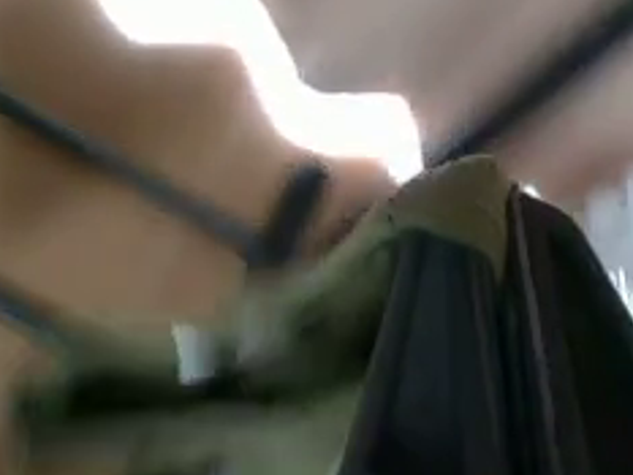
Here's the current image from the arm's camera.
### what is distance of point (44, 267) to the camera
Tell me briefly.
The distance between the lens and point (44, 267) is 767 mm.

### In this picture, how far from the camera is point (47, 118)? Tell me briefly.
Point (47, 118) has a depth from the camera of 767 mm.

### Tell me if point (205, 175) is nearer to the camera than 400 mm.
No

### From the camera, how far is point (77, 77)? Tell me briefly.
Judging by eye, point (77, 77) is 770 mm from the camera.

